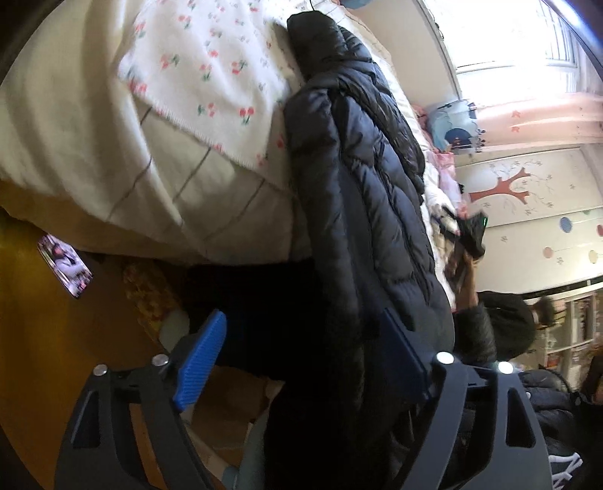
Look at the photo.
Of the point at <395, 84> and the point at <413, 79>, the camera is farther from the point at <413, 79>.
The scene depth at the point at <491, 162> is 1446 mm.
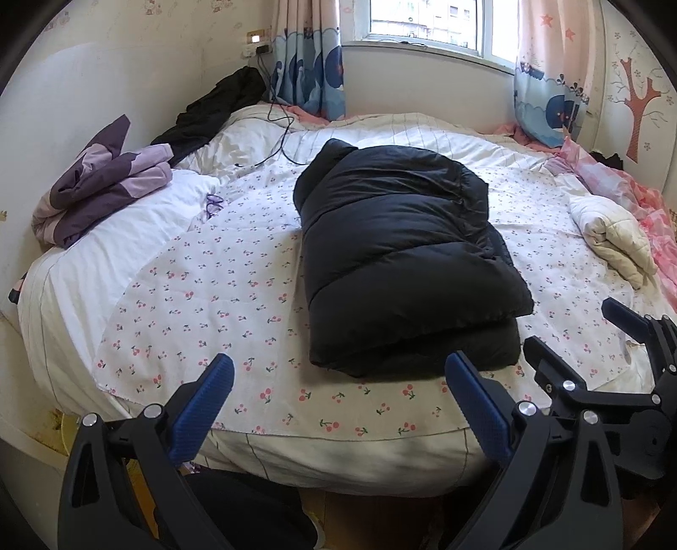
Of the point at <416, 280> and the point at <188, 454>, the camera is farther from the point at <416, 280>.
The scene depth at the point at <309, 414> is 251 mm.
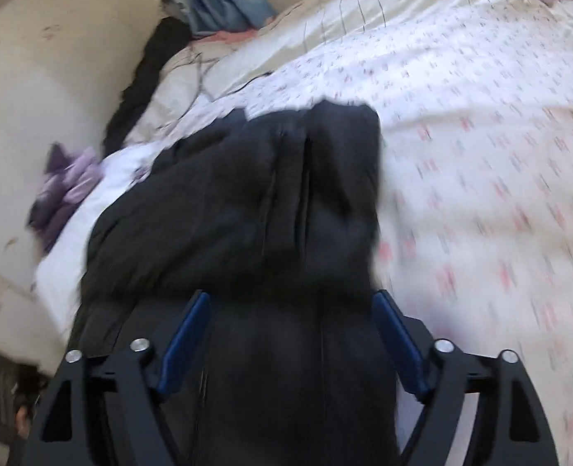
Of the point at <169, 129> and the point at <488, 108>, the camera is farther from the point at <169, 129>.
The scene depth at the point at <314, 361> is 149 mm.
